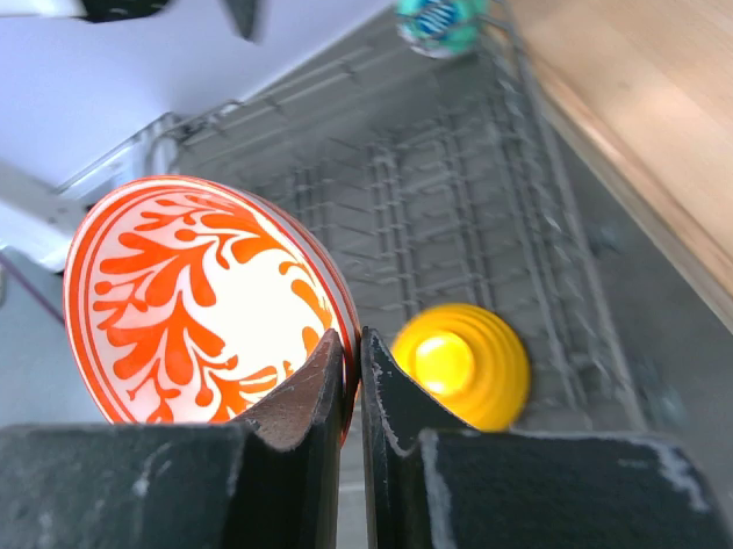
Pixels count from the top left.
- Compute the depth of the spot at pixel (638, 171) in camera coordinates.
- 0.360 metres
- Compute the depth of the spot at pixel (527, 274) in camera coordinates.
- 0.421 metres
- Compute the depth of the spot at pixel (182, 475) in camera coordinates.
- 0.032 metres
- Compute the depth of the spot at pixel (539, 201) in camera coordinates.
- 0.437 metres
- Compute the depth of the spot at pixel (660, 219) in camera coordinates.
- 0.348 metres
